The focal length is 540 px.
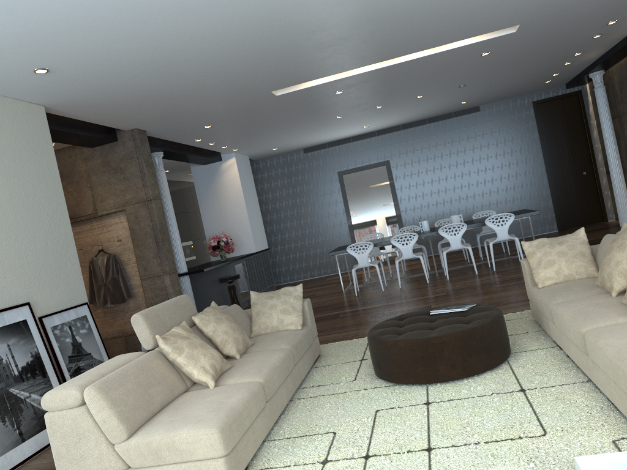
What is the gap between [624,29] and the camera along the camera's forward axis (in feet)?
24.7

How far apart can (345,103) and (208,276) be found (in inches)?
154

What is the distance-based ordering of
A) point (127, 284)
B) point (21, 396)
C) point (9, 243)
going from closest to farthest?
point (21, 396), point (9, 243), point (127, 284)

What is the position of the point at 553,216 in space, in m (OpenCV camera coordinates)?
(5.11, -0.38, 11.57)

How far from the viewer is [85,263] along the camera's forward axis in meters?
7.56

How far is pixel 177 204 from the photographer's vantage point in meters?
13.2

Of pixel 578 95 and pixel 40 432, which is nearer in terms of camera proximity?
pixel 40 432

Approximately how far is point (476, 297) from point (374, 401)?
10.7ft

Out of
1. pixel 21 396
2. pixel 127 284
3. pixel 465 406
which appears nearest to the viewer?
pixel 465 406

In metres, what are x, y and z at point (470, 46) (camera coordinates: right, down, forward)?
(1.93, -2.32, 6.68)

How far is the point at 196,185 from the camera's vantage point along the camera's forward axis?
1116 cm

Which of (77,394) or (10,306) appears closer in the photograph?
(77,394)

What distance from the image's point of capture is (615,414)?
9.05 ft

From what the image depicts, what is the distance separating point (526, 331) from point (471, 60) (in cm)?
428

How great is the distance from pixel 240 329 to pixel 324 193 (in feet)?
27.3

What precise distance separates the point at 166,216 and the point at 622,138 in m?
8.33

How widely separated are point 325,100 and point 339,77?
1.06m

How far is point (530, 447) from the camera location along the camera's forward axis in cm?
260

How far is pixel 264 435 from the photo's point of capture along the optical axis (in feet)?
11.0

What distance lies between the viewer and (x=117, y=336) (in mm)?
7491

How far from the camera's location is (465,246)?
834 cm

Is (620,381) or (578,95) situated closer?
(620,381)

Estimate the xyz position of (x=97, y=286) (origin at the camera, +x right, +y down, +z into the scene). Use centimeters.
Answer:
(-295, 70, 739)
